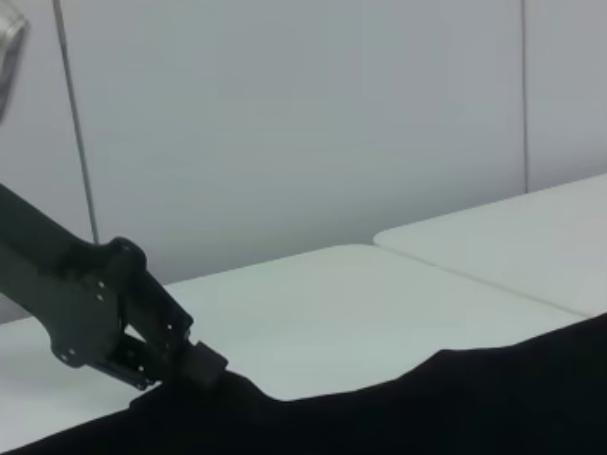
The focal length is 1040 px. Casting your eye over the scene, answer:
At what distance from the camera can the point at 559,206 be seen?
87.5 cm

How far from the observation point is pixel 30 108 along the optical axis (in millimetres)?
758

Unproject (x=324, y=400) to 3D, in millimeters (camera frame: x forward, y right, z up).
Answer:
(523, 11, -87)

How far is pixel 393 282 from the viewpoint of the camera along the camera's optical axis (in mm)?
720

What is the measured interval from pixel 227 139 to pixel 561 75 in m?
0.320

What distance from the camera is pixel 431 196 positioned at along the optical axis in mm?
928

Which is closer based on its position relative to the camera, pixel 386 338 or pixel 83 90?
pixel 386 338

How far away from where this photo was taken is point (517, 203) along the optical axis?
2.956 feet

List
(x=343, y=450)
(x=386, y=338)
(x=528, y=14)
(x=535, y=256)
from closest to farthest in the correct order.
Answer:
1. (x=343, y=450)
2. (x=386, y=338)
3. (x=535, y=256)
4. (x=528, y=14)

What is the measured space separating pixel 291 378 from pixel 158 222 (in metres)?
0.285

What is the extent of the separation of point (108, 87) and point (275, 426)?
14.72 inches

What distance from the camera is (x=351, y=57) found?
0.866m

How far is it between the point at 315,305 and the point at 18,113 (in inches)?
10.27

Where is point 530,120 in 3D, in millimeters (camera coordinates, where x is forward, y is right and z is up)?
(957, 199, 94)

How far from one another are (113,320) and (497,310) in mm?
255

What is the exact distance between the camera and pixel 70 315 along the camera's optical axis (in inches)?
19.68

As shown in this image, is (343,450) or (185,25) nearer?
(343,450)

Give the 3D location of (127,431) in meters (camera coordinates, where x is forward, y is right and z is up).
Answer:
(0.500, -0.086, -0.099)

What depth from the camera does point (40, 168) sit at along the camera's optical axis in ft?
2.526

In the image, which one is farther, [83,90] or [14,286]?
[83,90]

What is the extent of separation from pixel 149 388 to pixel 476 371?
0.168 m

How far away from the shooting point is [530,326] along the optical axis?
24.23 inches

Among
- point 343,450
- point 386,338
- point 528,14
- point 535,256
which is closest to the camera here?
point 343,450
